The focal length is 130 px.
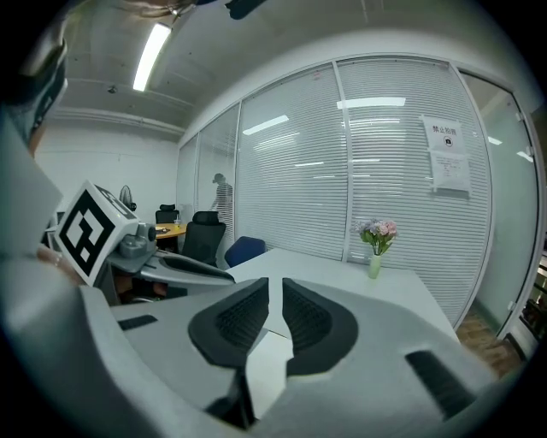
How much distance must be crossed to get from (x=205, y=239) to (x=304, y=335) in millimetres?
1547

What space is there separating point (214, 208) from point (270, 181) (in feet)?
3.201

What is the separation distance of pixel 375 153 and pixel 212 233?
1.648 meters

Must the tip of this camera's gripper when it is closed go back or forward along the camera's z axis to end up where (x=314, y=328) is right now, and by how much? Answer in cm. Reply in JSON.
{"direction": "back", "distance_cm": 4.1}

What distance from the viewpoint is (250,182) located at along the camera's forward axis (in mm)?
1210

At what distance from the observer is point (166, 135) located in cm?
223.8

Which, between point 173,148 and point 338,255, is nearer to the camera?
point 338,255

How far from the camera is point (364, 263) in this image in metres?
0.714

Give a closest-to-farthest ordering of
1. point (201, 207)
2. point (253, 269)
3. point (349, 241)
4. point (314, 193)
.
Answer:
point (253, 269)
point (349, 241)
point (314, 193)
point (201, 207)

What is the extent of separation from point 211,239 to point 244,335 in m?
1.488

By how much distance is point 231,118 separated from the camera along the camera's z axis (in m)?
1.348

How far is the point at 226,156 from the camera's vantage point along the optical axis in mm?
1417

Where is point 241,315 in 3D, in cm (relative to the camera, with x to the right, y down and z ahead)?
(-2.2, 6.4, 7.1)

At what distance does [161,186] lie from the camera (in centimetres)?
235.2

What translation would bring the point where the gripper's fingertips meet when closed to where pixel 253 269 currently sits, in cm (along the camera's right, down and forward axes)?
(-11.8, 23.9, 57.8)

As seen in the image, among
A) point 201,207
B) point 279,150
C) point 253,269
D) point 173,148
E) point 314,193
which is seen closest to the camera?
point 253,269

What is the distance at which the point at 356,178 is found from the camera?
720 mm

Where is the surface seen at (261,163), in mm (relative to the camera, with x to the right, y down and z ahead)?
(-127, -488, 1120)

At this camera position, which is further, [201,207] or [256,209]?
[201,207]

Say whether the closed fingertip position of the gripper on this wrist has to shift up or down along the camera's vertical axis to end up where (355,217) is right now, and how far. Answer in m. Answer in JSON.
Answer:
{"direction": "up", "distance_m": 0.051}

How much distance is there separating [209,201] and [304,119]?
152.2cm

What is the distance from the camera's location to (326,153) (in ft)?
2.658

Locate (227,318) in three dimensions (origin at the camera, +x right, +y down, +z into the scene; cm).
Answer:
(-2.8, 5.8, 6.1)

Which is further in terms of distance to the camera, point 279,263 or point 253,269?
point 279,263

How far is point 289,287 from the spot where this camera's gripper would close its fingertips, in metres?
0.022

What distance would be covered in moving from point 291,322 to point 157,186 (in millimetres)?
3577

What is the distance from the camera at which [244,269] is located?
0.683 m
